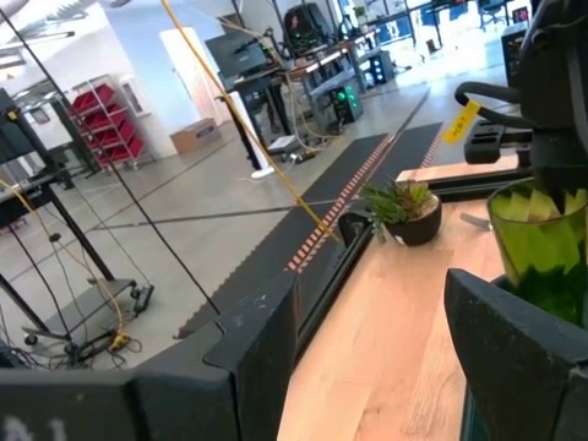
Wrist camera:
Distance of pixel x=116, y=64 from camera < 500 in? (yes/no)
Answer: Yes.
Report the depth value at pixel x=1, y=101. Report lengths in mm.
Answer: Roughly 2377 mm.
